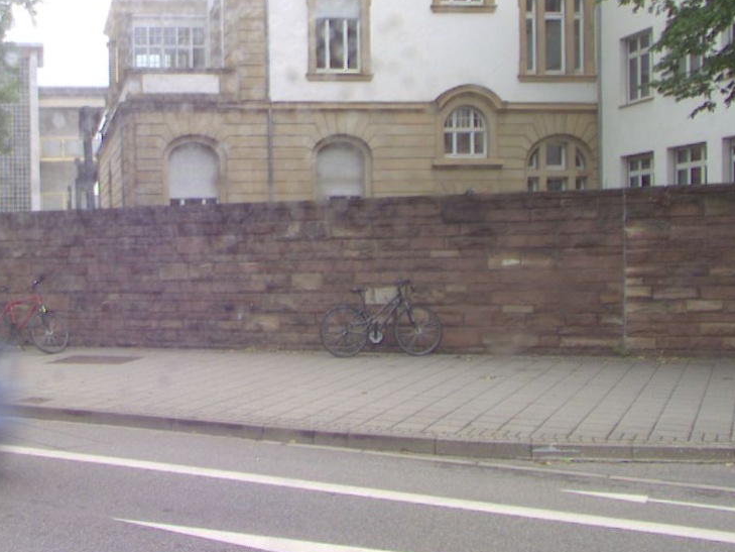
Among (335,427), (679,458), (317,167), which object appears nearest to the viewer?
(679,458)

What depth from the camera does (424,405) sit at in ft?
35.1

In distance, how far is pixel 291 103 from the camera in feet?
101

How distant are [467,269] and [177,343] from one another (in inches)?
183

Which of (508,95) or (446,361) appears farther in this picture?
(508,95)

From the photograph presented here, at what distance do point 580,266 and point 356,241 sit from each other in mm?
3116

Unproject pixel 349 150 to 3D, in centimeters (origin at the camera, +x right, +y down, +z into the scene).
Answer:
(-64, -382, 3208)

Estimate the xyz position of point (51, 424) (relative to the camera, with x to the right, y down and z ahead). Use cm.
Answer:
(-221, 102, 675)

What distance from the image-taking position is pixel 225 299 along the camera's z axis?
15691 mm

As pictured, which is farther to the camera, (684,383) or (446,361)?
(446,361)

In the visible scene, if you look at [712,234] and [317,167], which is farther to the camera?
[317,167]

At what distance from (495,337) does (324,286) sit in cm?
256

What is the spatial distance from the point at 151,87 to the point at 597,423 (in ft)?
74.4

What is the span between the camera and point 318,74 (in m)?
31.3

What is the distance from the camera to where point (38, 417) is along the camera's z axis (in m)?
6.66

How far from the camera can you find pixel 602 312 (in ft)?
48.4

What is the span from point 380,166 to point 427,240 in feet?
56.1

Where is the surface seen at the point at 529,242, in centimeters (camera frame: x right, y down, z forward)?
(220, -45, 1486)

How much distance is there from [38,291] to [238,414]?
769 cm

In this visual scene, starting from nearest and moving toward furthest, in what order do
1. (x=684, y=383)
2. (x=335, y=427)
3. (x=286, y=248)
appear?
1. (x=335, y=427)
2. (x=684, y=383)
3. (x=286, y=248)

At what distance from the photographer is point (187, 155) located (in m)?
30.4

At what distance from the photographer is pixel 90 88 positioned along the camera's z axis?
5740 centimetres

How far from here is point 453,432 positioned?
30.6 ft
